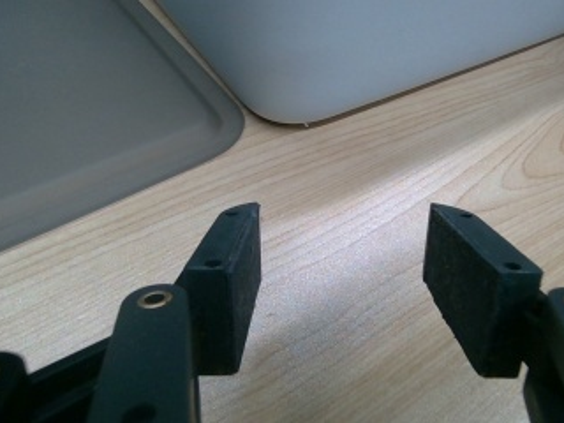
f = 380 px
The range from the camera to point (557, 138) is 182mm.
Point (321, 29) appears at a camera distance of 141mm.
The estimated distance from point (557, 138) to point (30, 203) is 238mm.
Relative to the camera, point (249, 41) sits at a depth of 150mm.
Taking point (30, 203) as the reference, point (224, 80) is farther away by 38mm.
The camera sees point (228, 122) at a depth of 183mm.
Point (434, 59) and point (321, 29) sit about 79mm from each other.
A string stretched from point (228, 122) to point (224, 80) would measure 24mm.
